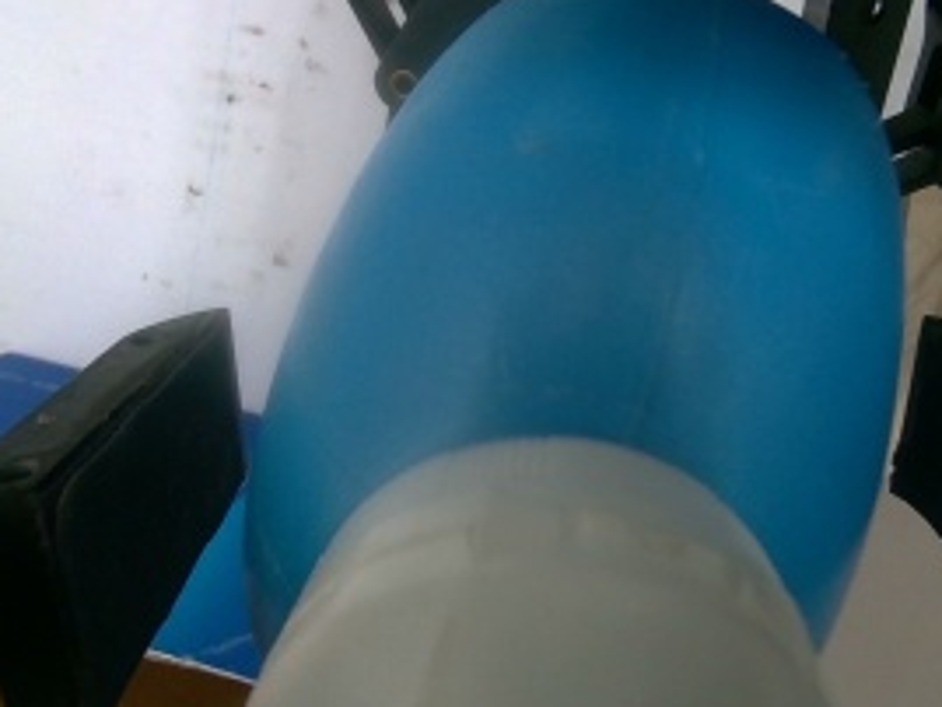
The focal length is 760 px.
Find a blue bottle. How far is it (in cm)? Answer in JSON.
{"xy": [611, 267], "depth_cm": 7.0}
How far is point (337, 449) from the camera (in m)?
0.075
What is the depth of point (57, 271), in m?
0.370
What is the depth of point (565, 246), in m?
0.071
